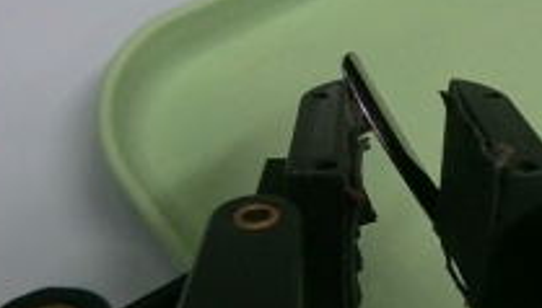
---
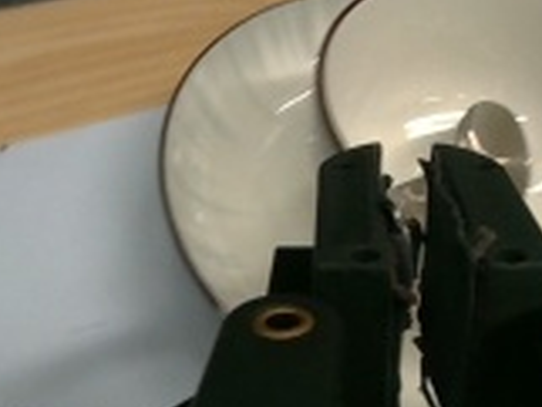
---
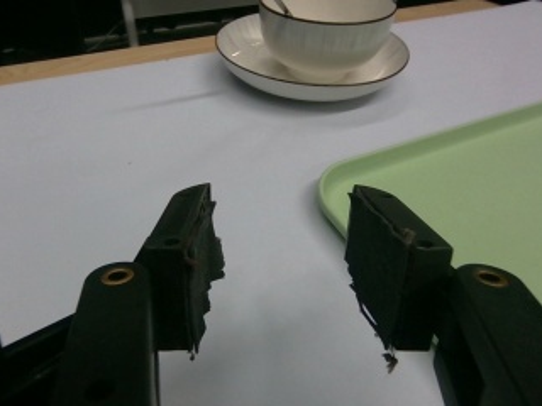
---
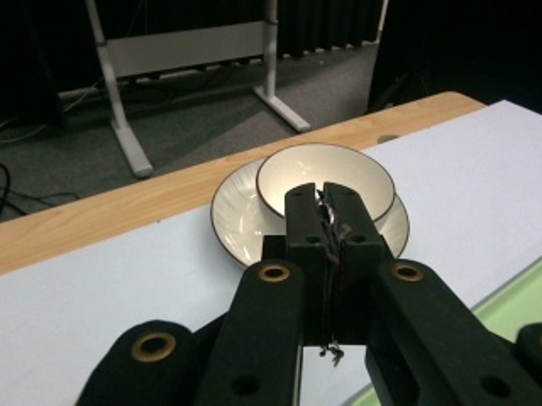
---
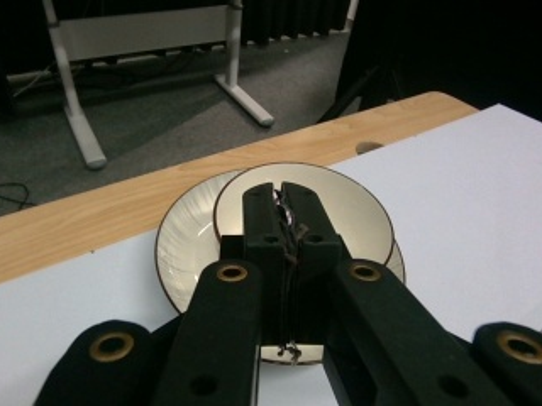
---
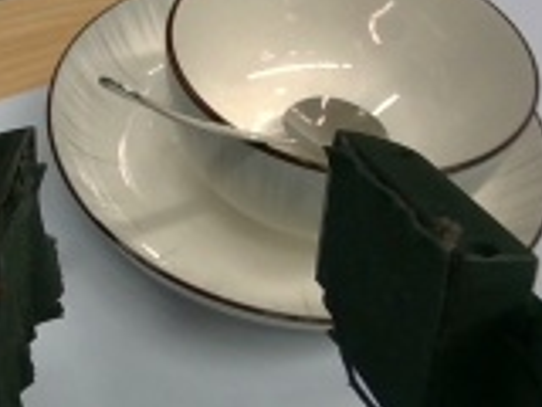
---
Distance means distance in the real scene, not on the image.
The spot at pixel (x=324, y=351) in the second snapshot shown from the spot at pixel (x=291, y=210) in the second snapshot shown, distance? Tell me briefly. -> It comes to 16.7 cm.
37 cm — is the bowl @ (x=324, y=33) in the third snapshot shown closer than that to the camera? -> Yes.
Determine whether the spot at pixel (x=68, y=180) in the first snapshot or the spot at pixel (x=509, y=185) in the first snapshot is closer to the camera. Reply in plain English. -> Should be the spot at pixel (x=509, y=185) in the first snapshot.
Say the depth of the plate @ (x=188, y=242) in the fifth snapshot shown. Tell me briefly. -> It's about 28.3 cm away.
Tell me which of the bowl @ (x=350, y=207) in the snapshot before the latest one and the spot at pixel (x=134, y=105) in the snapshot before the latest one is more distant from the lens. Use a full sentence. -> The spot at pixel (x=134, y=105) in the snapshot before the latest one is the farther one.
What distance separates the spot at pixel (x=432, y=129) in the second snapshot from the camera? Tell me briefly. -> That's 22.4 cm.
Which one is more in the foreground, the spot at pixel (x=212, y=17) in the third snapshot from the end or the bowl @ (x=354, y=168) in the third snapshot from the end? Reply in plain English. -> Going with the bowl @ (x=354, y=168) in the third snapshot from the end.
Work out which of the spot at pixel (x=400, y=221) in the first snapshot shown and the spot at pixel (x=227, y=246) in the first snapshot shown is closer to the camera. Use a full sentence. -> It looks like the spot at pixel (x=227, y=246) in the first snapshot shown is nearer.
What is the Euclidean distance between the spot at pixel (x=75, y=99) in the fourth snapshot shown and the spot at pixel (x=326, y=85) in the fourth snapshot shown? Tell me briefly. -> Estimated: 131.5 cm.
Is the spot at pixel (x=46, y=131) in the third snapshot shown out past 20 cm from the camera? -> Yes.
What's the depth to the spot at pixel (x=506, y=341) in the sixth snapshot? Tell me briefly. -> It's 8.3 cm away.
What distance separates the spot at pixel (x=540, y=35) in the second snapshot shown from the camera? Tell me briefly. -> 21.8 cm or so.
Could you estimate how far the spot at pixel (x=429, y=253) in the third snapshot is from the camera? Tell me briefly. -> 7.4 cm or so.
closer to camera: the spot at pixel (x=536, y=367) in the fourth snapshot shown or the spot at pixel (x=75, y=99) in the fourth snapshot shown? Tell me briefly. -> the spot at pixel (x=536, y=367) in the fourth snapshot shown
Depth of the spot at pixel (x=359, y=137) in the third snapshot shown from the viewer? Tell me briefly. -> I'd estimate 29.3 cm.
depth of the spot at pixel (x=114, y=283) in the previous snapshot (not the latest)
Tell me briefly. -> About 26.4 cm from the camera.
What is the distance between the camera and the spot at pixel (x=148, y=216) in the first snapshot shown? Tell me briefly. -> It's roughly 11.5 cm from the lens.
